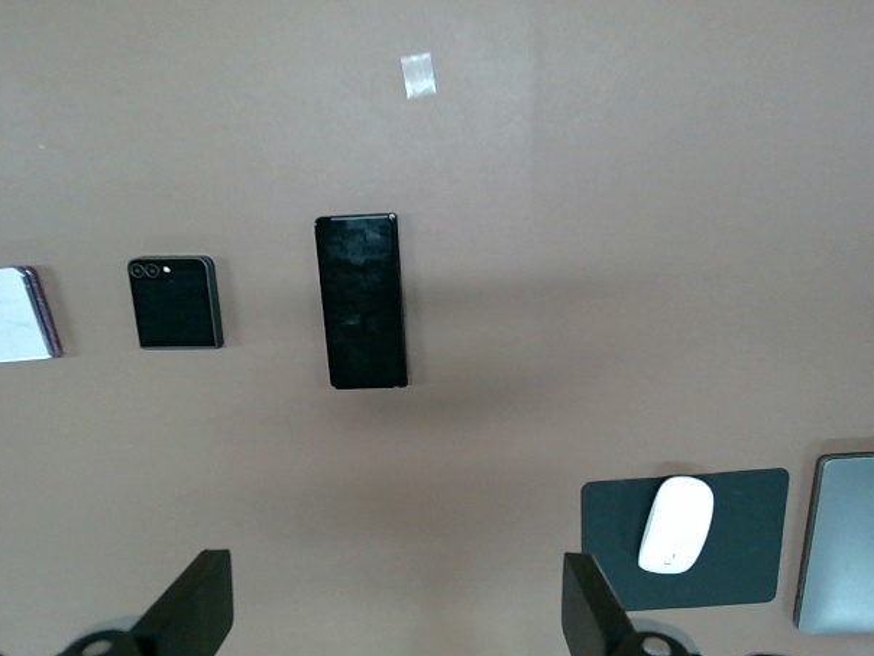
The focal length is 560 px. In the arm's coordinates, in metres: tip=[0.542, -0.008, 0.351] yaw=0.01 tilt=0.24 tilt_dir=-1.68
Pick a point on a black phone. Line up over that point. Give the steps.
Black phone: pixel (358, 245)
Going straight down, the gripper lands at: (433, 294)
Gap right in the image ≈ -0.064 m
Gap up in the image ≈ 0.046 m
Image right, in the arm's axes = (cos(yaw), sin(yaw)) = (cos(0.01), sin(0.01)) = (1.000, 0.010)
Image up, in the arm's axes = (-sin(yaw), cos(yaw)) = (-0.010, 1.000)
Move = gap right × image right + gap up × image up = -0.064 × (1.000, 0.010) + 0.046 × (-0.010, 1.000) = (-0.064, 0.045) m
New position = tip + move = (0.542, -0.008) + (-0.064, 0.045) = (0.478, 0.037) m
Length of the move = √((-0.064)² + 0.045²) = 0.078 m
Lined up before the move (within 0.02 m)? 0.078 ≥ 0.02, so no
